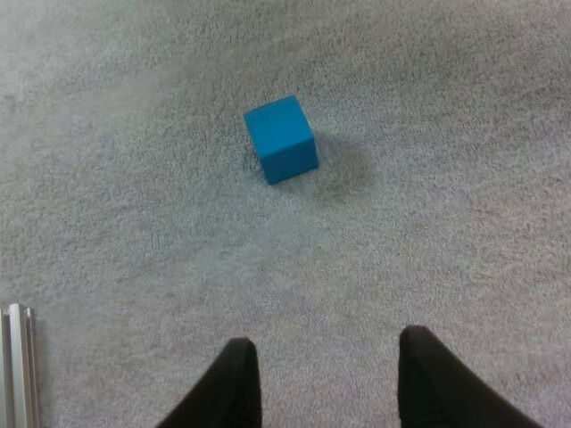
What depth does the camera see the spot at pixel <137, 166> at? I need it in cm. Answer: 39.9 cm
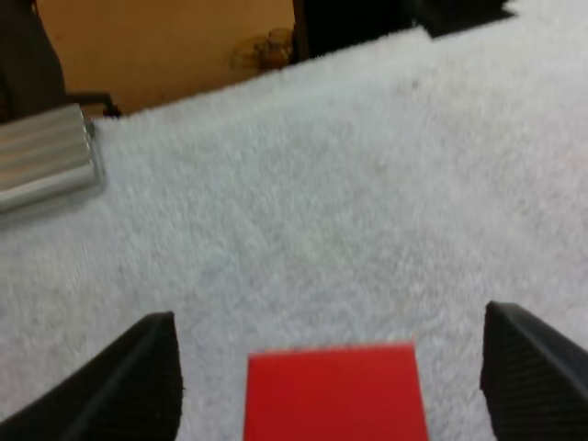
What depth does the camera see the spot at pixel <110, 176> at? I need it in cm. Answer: 31.0 cm
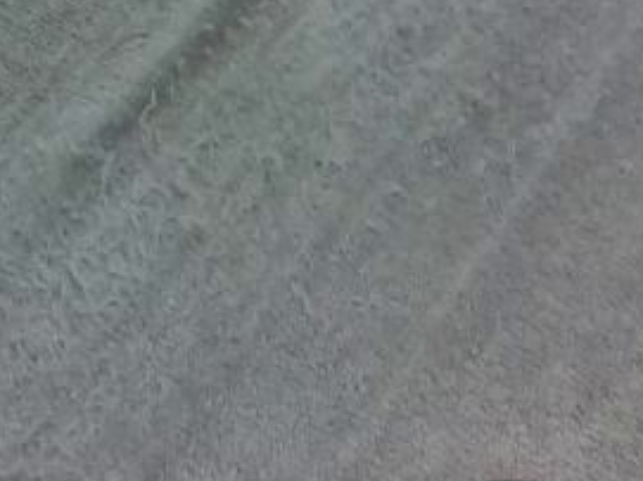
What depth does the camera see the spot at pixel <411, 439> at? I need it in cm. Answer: 34.5 cm
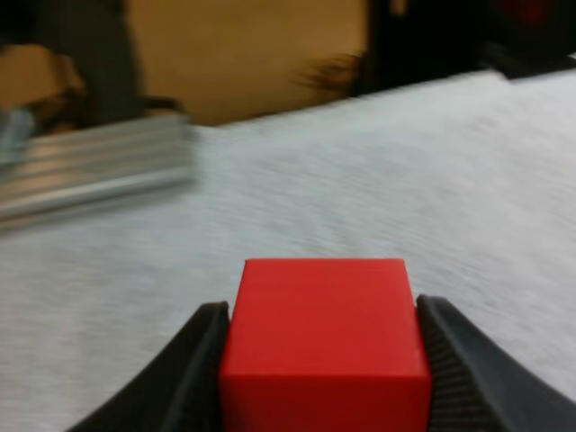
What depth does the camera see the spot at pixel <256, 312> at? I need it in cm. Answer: 12.2 cm
